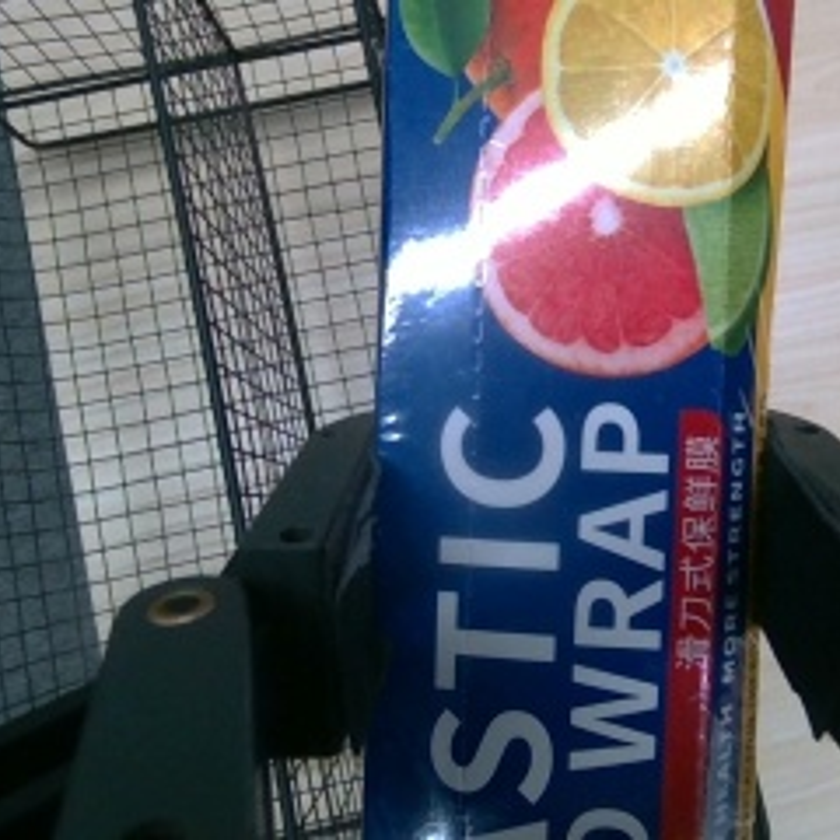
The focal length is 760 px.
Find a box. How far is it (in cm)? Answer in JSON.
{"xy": [586, 113], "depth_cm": 8.4}
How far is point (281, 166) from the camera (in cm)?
38.0
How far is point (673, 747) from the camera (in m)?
0.081
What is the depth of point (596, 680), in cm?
8.1
